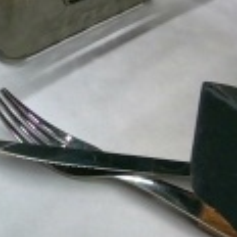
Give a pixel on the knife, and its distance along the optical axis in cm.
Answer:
[98, 160], 21.2 cm

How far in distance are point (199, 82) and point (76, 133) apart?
0.316 feet

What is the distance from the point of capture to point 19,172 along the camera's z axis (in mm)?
203

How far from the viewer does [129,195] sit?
215 mm

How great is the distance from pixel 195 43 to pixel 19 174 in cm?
17.1

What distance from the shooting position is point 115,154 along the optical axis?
21.8 centimetres

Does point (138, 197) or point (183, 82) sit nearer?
point (138, 197)

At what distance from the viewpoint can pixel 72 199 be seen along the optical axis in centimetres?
20.3

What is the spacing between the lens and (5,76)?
244mm

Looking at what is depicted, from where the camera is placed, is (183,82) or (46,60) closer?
(46,60)

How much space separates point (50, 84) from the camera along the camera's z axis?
9.83 inches

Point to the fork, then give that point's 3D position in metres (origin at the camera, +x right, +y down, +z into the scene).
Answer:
(21,115), at (-0.049, -0.001, 0.223)

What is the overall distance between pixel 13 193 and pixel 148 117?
0.302ft

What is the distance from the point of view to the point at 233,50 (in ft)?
1.079

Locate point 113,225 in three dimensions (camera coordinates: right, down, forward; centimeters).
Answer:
(-0.3, 4.6, 20.1)

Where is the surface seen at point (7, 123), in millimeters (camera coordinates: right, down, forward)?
(-54, 3, 213)

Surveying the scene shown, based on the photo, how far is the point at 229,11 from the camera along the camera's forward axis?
368 millimetres

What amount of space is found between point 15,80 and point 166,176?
0.308ft
